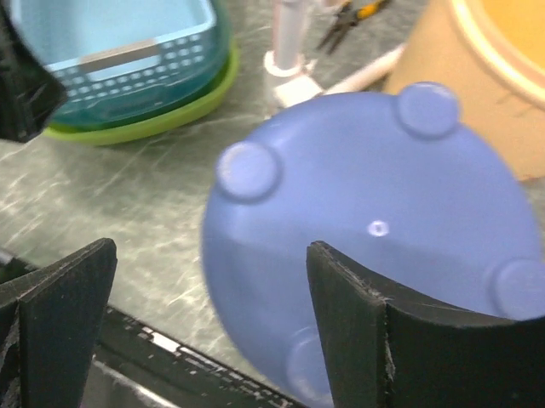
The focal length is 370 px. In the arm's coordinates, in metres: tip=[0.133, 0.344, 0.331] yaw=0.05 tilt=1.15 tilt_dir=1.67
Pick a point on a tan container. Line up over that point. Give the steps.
Tan container: at (520, 104)
Going straight down, the gripper lands at: (228, 265)
Gap right in the image ~ 0.210 m
Gap up in the image ~ 0.121 m
Image right, in the arm's axes = (cos(yaw), sin(yaw)) = (cos(0.05), sin(0.05)) = (0.999, 0.050)
Image up, in the arm's axes = (-sin(yaw), cos(yaw)) = (-0.050, 0.999)
Move = gap right * image right + gap up * image up = 0.210 * (0.999, 0.050) + 0.121 * (-0.050, 0.999) = (0.204, 0.131) m
New position = tip + move = (0.133, 0.344) + (0.204, 0.131) = (0.337, 0.475) m
Length of the move = sqrt(0.204**2 + 0.131**2) = 0.242 m
Lined up already (within 0.02 m)? 0.242 >= 0.02, so no
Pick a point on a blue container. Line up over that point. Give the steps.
Blue container: at (363, 173)
Going straight down, the gripper lands at: (228, 265)
Gap right in the image ~ 0.076 m
Gap up in the image ~ 0.048 m
Image right, in the arm's axes = (cos(yaw), sin(yaw)) = (cos(0.05), sin(0.05)) = (0.999, 0.050)
Image up, in the arm's axes = (-sin(yaw), cos(yaw)) = (-0.050, 0.999)
Move = gap right * image right + gap up * image up = 0.076 * (0.999, 0.050) + 0.048 * (-0.050, 0.999) = (0.074, 0.052) m
New position = tip + move = (0.133, 0.344) + (0.074, 0.052) = (0.207, 0.396) m
Length of the move = sqrt(0.074**2 + 0.052**2) = 0.090 m
Lined up already (within 0.02 m)? 0.090 >= 0.02, so no
